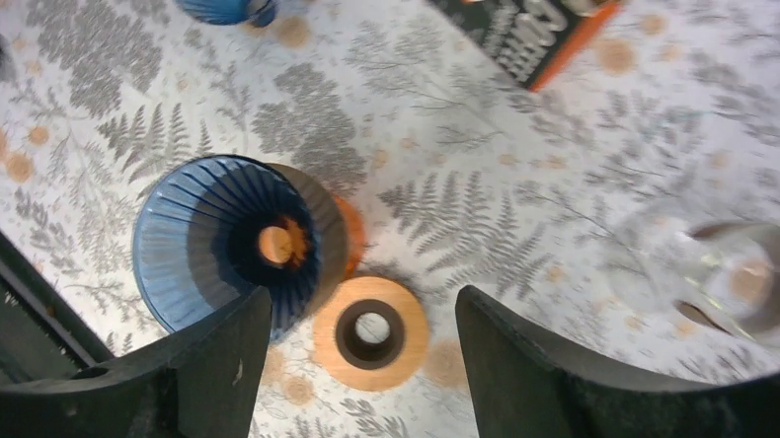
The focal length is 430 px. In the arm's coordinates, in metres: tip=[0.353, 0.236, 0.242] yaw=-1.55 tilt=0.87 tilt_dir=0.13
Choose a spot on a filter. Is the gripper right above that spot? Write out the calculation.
Filter: pixel (240, 229)
Where the gripper would land: (398, 257)
Error right in the picture ≈ -0.089 m
Error up in the picture ≈ 0.025 m
Picture right, in the arm's axes = (cos(yaw), sin(yaw)) = (cos(-1.55), sin(-1.55)) = (0.021, -1.000)
Picture up, in the arm's axes = (-sin(yaw), cos(yaw)) = (1.000, 0.021)
Move = error right · picture right + error up · picture up = -0.089 · (0.021, -1.000) + 0.025 · (1.000, 0.021) = (0.023, 0.090) m
Target = tip + move = (0.353, 0.236) + (0.023, 0.090) = (0.376, 0.326) m
Length of the move = √(0.023² + 0.090²) = 0.093 m
Lined up (within 0.02 m)? 0.093 ≥ 0.02, so no
